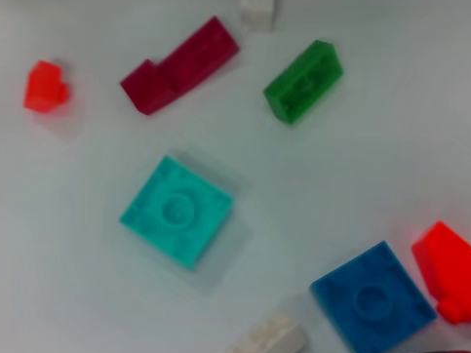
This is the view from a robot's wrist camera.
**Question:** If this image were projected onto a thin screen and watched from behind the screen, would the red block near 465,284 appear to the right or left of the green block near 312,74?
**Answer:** left

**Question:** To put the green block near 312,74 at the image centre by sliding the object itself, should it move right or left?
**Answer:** left

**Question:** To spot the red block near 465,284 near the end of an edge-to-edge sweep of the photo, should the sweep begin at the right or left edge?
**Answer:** left

